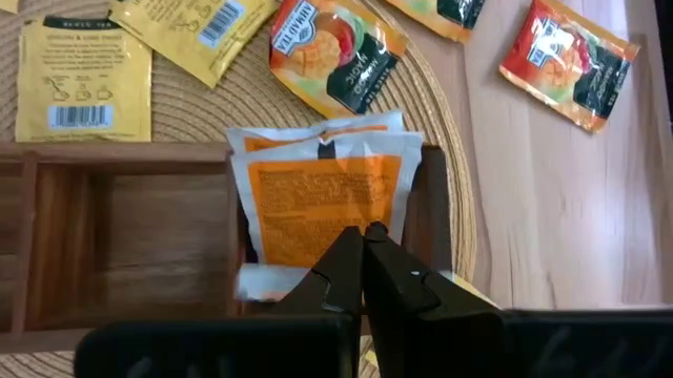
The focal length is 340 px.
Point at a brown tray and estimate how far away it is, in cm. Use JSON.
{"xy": [124, 229], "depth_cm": 17.2}
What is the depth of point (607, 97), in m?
0.211
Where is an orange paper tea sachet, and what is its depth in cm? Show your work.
Position in the image: (569, 61)
Endpoints: (518, 35), (618, 91)
Apparent size = sqrt((618 - 518)^2 + (91 - 35)^2) = 115 px
True size ≈ 7.3 cm
Depth = focal length * true size / apparent size = 340 * 7.3 / 115 = 21.6 cm
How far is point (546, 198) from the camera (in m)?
0.202
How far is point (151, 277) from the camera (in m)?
0.172
